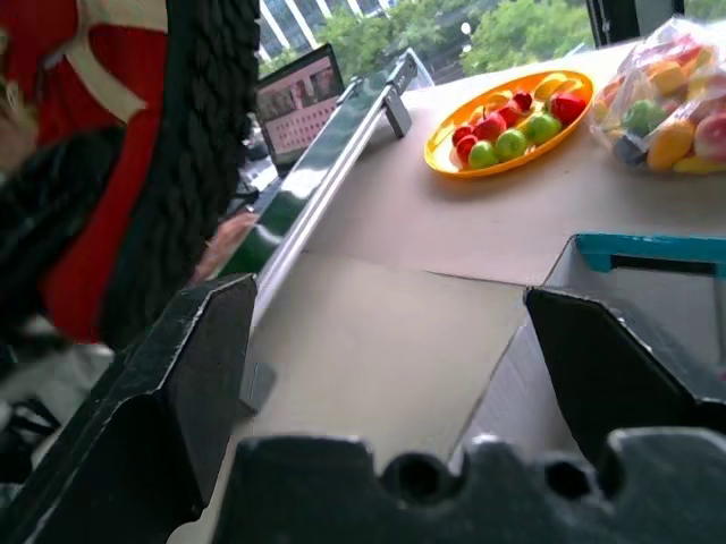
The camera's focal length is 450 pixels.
### Ranking the point at (492, 82) and the point at (414, 299) by distance from the camera, which comes out farther?
the point at (492, 82)

### How far into the scene is the point at (288, 145), counting from the camera?
71.8 cm

### Along the viewing direction, how far away is the point at (345, 380)?
34.7 cm

